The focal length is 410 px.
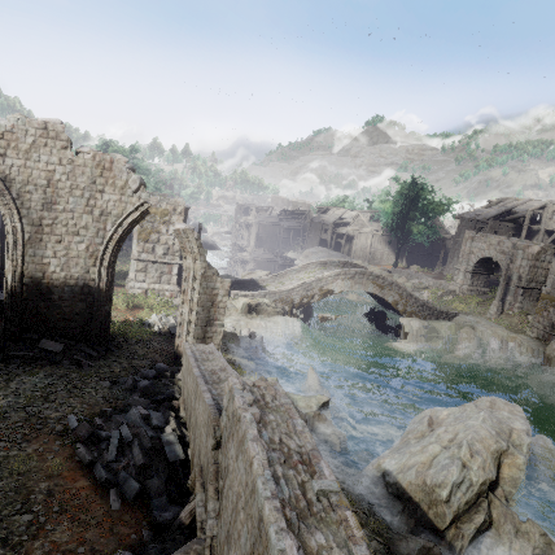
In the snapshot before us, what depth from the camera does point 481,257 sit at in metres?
39.9

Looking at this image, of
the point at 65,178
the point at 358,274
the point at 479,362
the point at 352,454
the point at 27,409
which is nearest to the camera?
the point at 27,409

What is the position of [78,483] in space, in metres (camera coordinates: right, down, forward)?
(-3.87, 3.98, 7.98)

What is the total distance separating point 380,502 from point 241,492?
7.89 meters

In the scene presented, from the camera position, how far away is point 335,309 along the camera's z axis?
3964 cm

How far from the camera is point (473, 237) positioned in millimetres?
40991

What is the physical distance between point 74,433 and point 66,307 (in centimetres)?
618

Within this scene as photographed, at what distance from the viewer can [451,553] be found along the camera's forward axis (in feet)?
31.9

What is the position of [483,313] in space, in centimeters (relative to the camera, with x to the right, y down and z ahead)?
(1783, 309, 3694)

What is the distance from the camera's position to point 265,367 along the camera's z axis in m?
20.1

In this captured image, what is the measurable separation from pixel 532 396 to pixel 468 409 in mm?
12225

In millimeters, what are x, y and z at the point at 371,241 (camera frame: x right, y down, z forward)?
(14531, -5587, 65281)

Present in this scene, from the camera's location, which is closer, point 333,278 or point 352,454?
point 352,454

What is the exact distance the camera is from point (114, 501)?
7.67 meters

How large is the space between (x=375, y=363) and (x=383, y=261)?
41.5m

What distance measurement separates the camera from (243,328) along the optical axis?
25138 mm

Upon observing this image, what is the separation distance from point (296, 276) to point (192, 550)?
28112mm

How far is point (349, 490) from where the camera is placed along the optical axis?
11.4 m

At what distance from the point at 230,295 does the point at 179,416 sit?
64.8 feet

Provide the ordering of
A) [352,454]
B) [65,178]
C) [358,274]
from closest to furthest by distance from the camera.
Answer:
1. [65,178]
2. [352,454]
3. [358,274]

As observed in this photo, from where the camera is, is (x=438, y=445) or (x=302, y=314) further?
(x=302, y=314)

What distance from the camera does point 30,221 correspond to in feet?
43.5

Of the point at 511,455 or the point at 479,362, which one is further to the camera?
the point at 479,362
